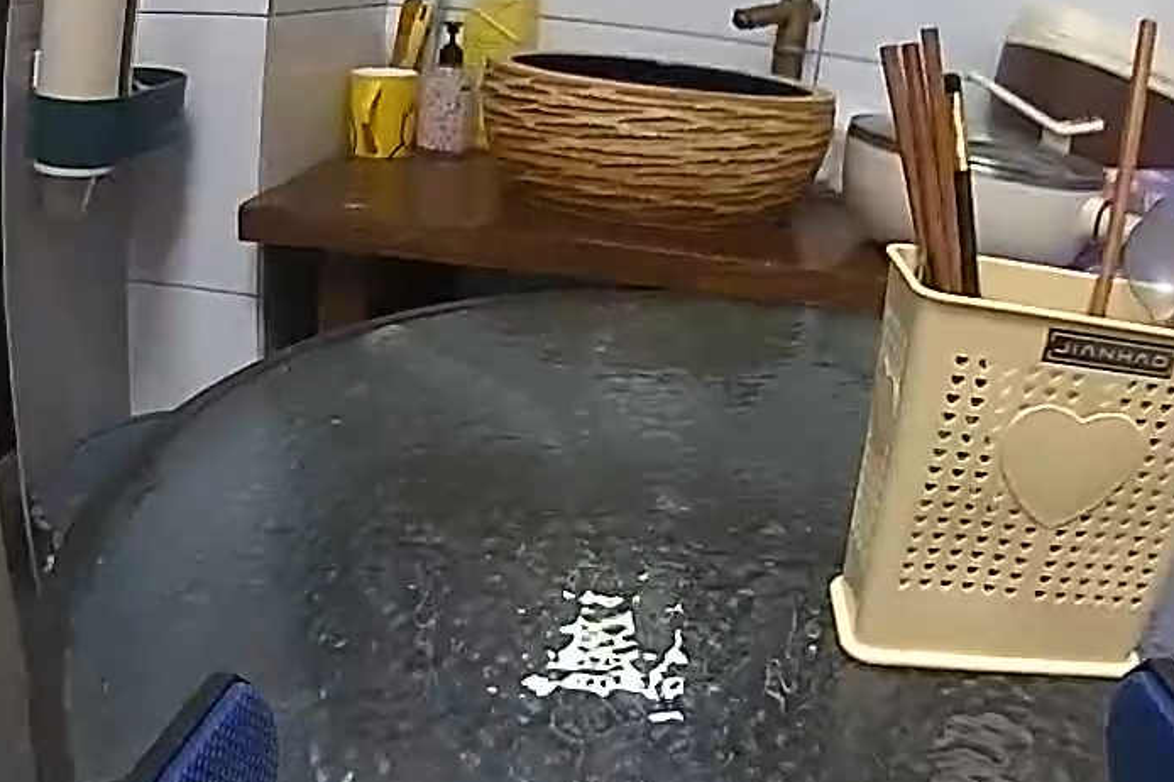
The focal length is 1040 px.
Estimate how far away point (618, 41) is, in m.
1.329
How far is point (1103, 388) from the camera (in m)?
0.353
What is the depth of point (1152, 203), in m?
1.007
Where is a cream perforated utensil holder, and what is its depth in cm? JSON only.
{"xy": [1041, 491], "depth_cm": 36.9}
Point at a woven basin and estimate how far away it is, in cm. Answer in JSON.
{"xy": [657, 136], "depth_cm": 95.1}
